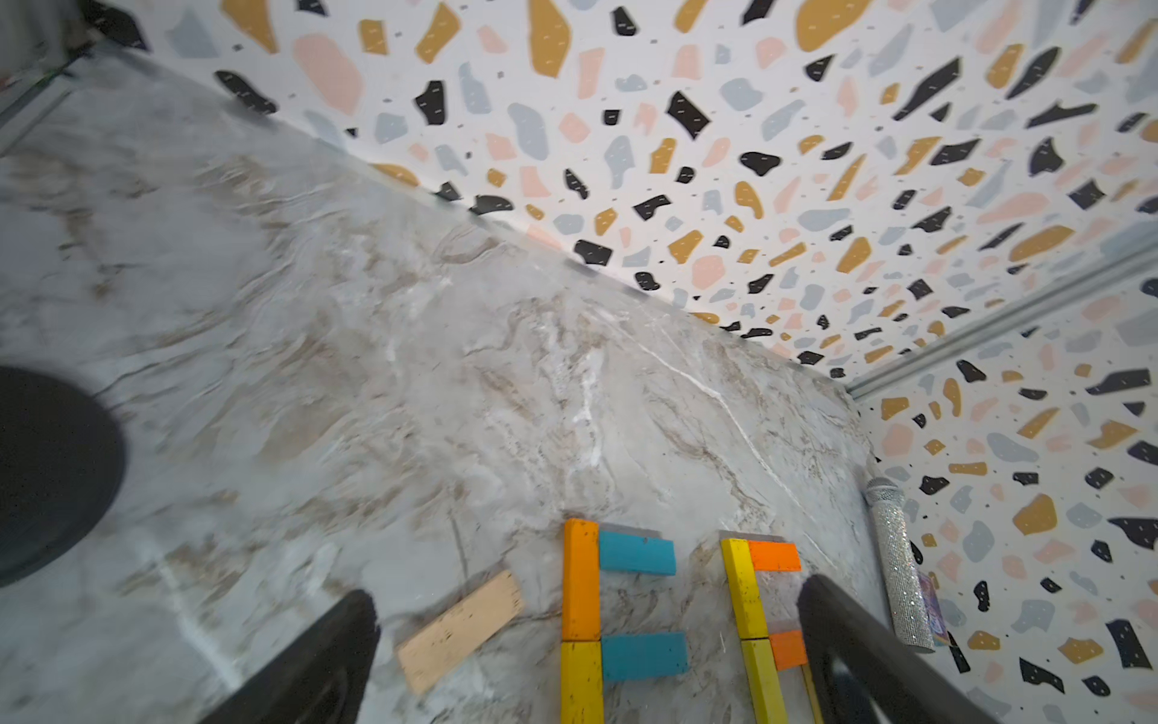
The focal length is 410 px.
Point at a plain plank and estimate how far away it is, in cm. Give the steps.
Pixel: (436, 650)
Edges: (446, 611), (475, 649)
Size in the image = √((475 − 446)² + (649 − 611)²) = 48 px
Physical size ≈ 3.1 cm
Depth = focal length × physical size ÷ size in the image = 410 × 3.1 ÷ 48 = 26.5 cm
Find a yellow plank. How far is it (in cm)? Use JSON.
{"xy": [737, 556], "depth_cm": 44.5}
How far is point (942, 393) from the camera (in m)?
0.75
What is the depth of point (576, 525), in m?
0.36
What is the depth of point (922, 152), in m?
0.47
